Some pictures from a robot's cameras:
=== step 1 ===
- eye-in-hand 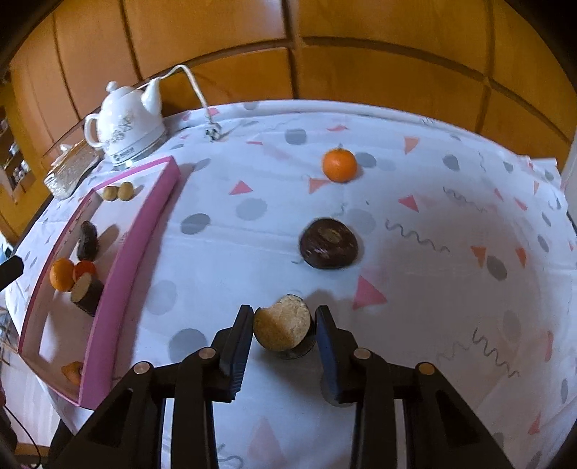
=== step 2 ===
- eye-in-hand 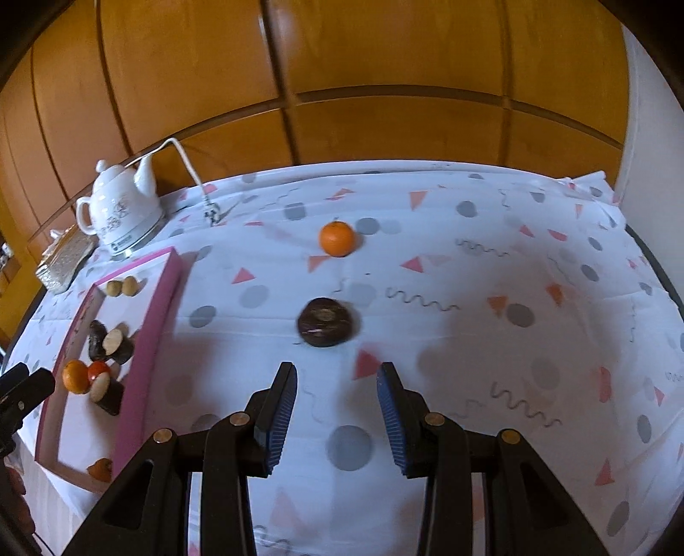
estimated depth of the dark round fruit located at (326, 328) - 19 cm.
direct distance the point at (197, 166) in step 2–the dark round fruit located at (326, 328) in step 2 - 46 cm.
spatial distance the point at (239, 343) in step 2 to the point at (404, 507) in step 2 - 18 cm.
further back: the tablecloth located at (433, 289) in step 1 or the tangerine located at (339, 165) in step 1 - The tangerine.
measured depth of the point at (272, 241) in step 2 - 32 cm.
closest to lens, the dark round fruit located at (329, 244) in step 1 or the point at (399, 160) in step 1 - The dark round fruit located at (329, 244) in step 1.
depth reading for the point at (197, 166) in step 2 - 43 cm.
